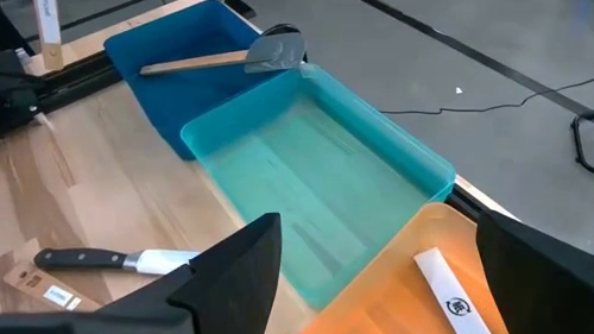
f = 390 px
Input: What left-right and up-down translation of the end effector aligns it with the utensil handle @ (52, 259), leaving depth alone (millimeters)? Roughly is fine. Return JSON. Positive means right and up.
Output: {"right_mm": -316, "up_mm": -176}
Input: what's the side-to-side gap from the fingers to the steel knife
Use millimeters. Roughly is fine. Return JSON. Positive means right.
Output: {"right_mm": -207}
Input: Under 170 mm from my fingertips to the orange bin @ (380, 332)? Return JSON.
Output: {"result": false}
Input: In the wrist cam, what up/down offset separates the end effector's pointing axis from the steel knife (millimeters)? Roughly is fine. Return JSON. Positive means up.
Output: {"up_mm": -176}
